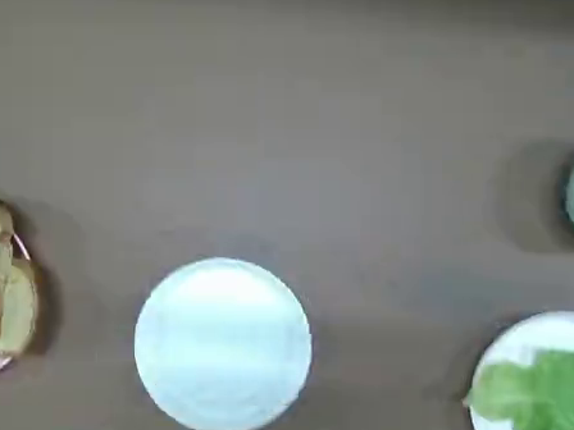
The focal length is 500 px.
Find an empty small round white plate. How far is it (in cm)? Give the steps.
Position in the image: (222, 344)
Endpoints: (133, 346), (311, 346)
Apparent size = 311 - 133 = 178 px
True size ≈ 18.8 cm
Depth = focal length × true size / apparent size = 500 × 18.8 / 178 = 52.8 cm
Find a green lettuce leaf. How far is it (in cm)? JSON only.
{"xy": [554, 405], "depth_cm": 51.5}
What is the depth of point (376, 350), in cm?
53.0
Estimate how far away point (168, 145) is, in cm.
52.6
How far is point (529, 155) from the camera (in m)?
0.510
